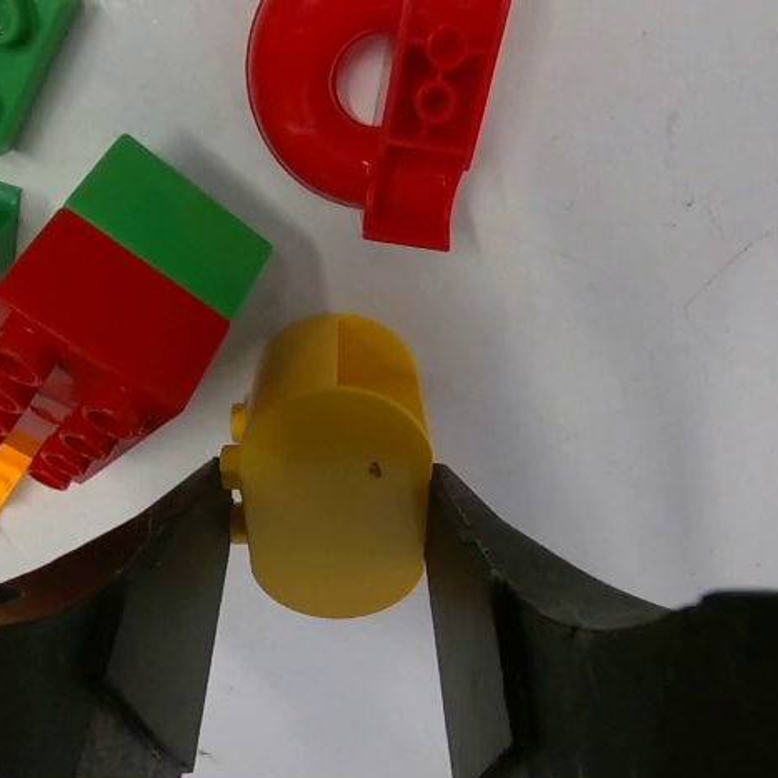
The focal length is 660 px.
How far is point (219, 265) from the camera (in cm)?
11.1
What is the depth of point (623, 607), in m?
0.069
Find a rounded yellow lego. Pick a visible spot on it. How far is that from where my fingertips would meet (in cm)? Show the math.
Where the fingertips would meet: pixel (326, 478), depth ≈ 14.9 cm
Rounded yellow lego: pixel (330, 462), depth ≈ 12.5 cm
Forward = object depth − fingertip depth = 12.5 − 14.9 = -2.4 cm
Right of the fingertips ≈ 0.2 cm
Down from the fingertips ≈ -0.6 cm
Total distance = √(forward² + right² + down²) = √((-2.4)² + 0.2² + (-0.6)²) = 2.5 cm
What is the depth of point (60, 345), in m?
0.097
